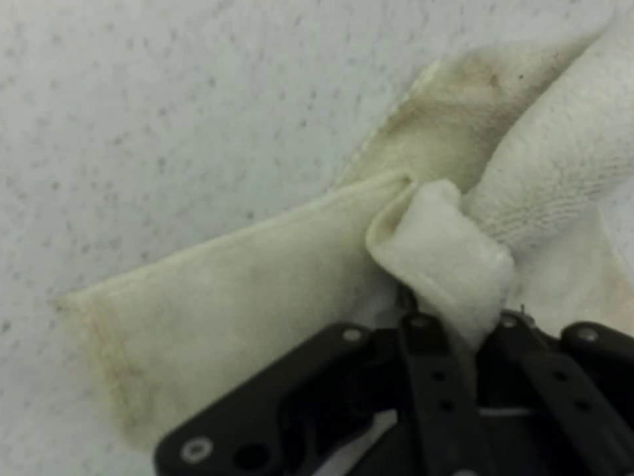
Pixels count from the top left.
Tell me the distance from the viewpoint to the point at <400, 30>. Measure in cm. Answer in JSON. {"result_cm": 15.0}
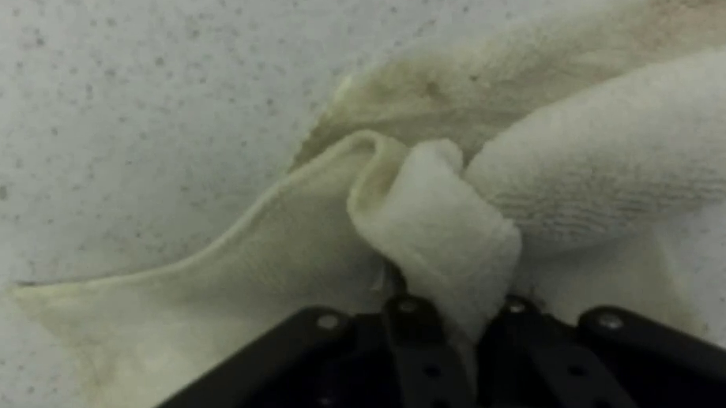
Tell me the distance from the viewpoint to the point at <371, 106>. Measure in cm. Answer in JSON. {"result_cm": 15.3}
